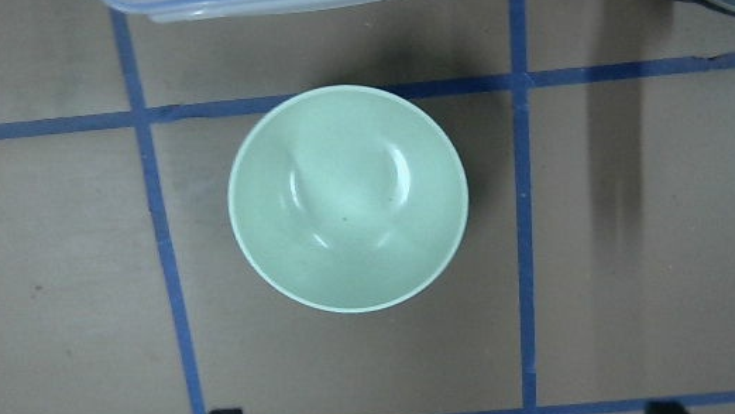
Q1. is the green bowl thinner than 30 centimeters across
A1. yes

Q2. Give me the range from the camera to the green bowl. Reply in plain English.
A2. Roughly 41.8 centimeters from the viewpoint.

